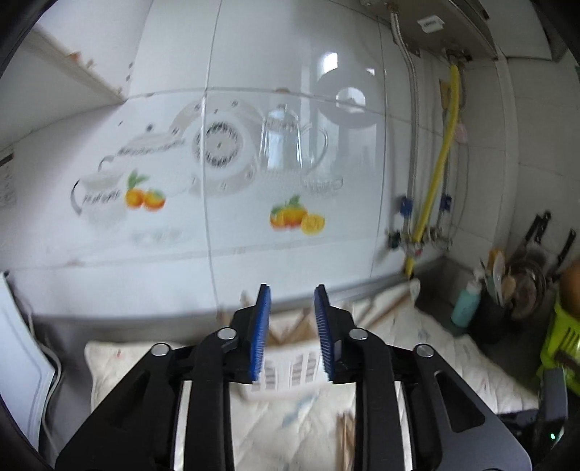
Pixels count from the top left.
- Depth of the surface at 313,347 from the viewer?
a: 123 millimeters b: 26 millimeters c: 271 millimeters d: 56 millimeters
- c
- Depth to the surface at 138,201, please.
a: 87 millimeters b: 153 millimeters c: 50 millimeters d: 268 millimeters
- d
- What's the z-distance of the surface at 124,281 from the camera?
a: 1380 millimeters b: 631 millimeters c: 132 millimeters d: 289 millimeters
- d
- Next, the distance between the surface at 352,132 and the surface at 436,244.
a: 170 millimeters b: 350 millimeters c: 83 millimeters
- b
- What depth would a depth sensor at the camera report for the surface at 436,244?
a: 1664 millimeters b: 256 millimeters c: 892 millimeters d: 478 millimeters
- d
- So which is further, the surface at 243,225 or the surface at 335,325?
a: the surface at 243,225 b: the surface at 335,325
- a
- what depth is the surface at 352,132 at
a: 359 millimeters b: 719 millimeters
- a
